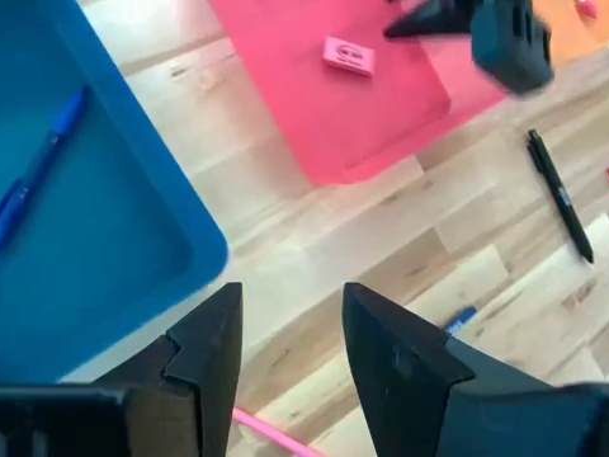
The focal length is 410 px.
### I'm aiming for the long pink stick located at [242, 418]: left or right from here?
left

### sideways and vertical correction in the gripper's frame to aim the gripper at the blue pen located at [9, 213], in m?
left: 0.177 / down: 0.025

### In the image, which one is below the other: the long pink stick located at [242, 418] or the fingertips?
the long pink stick located at [242, 418]

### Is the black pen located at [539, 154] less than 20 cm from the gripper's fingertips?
no

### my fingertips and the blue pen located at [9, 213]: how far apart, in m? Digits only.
0.240

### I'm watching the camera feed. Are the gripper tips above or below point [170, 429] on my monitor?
above

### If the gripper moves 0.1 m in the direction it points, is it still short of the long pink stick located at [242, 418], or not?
yes

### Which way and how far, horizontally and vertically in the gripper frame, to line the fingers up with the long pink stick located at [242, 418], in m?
left: 0.025 / down: 0.177

